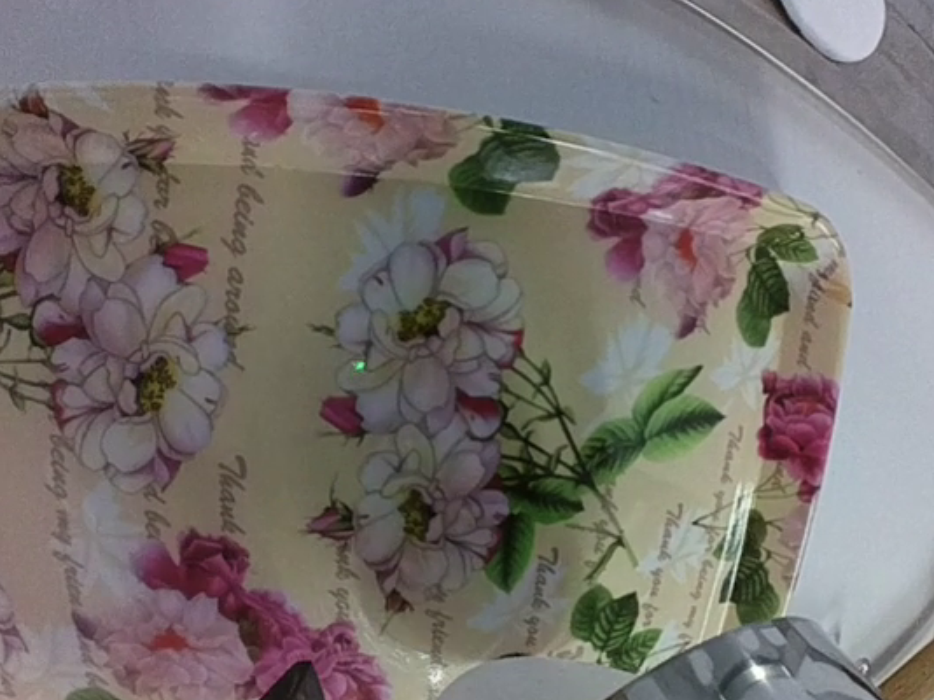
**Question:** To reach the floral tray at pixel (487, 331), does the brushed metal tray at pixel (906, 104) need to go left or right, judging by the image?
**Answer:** left

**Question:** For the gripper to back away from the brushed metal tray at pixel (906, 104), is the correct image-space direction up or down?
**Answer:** down

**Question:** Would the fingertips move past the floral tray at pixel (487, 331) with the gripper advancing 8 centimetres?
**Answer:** Yes

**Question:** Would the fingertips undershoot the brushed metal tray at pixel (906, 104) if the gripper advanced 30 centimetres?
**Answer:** No

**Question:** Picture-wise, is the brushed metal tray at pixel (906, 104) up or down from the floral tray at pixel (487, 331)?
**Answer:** up

